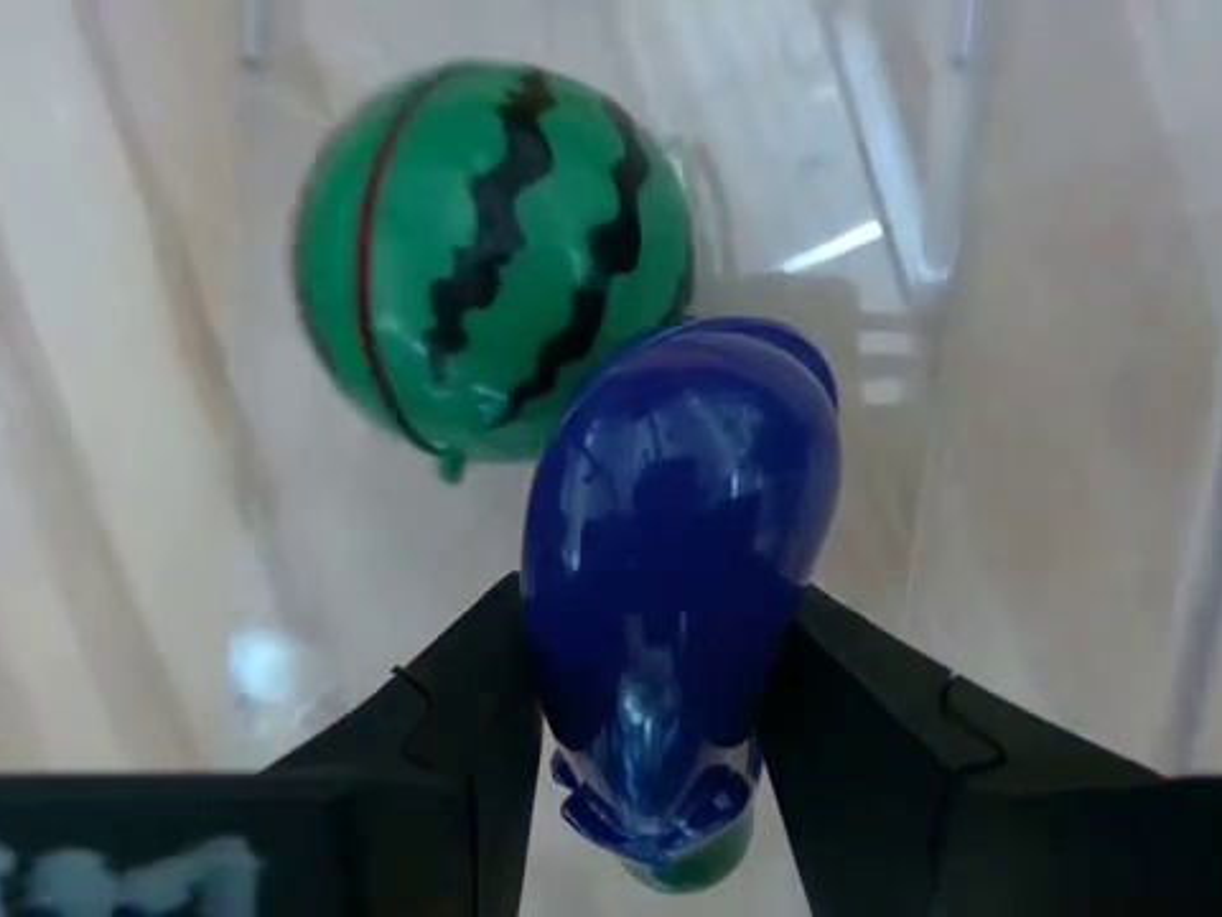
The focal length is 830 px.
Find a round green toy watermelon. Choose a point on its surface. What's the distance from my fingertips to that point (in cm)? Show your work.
Where the fingertips would meet: at (644, 602), depth ≈ 10.9 cm
Round green toy watermelon: at (490, 220), depth ≈ 10.6 cm
Ahead = object depth - fingertip depth = 10.6 - 10.9 = -0.3 cm
Right of the fingertips ≈ -2.0 cm
Down from the fingertips ≈ -5.0 cm
Distance = √(ahead² + right² + down²) = √((-0.3)² + (-2.0)² + (-5.0)²) = 5.4 cm
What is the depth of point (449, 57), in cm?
16.2
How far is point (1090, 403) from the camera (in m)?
0.145
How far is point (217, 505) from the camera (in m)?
0.190
